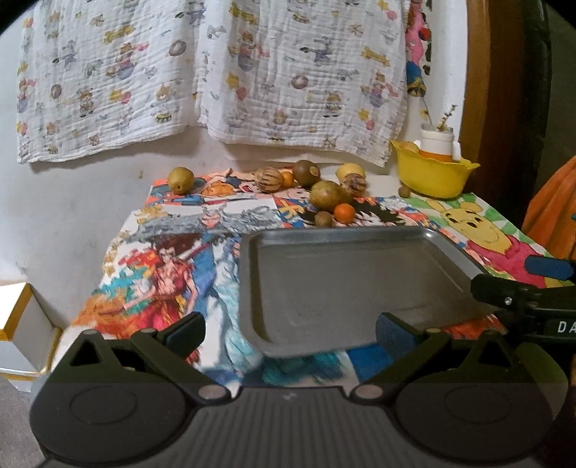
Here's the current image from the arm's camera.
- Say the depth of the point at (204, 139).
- 522 mm
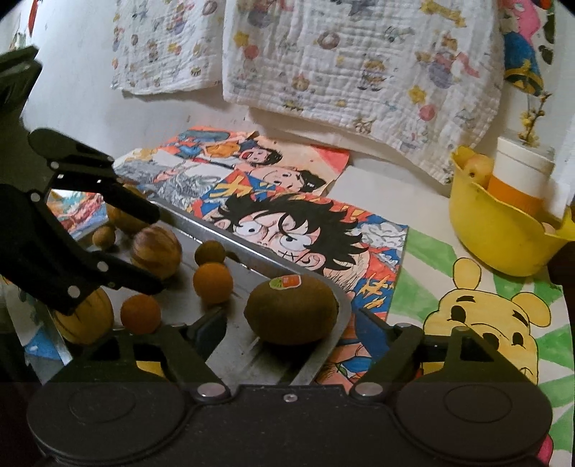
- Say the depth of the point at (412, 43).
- 272 mm
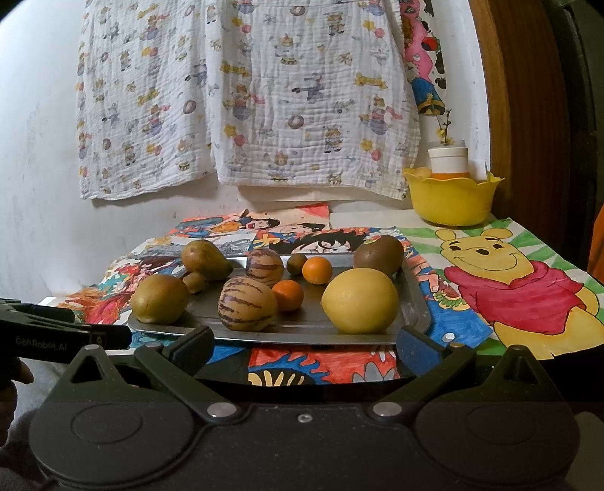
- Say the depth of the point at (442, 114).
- 544 mm
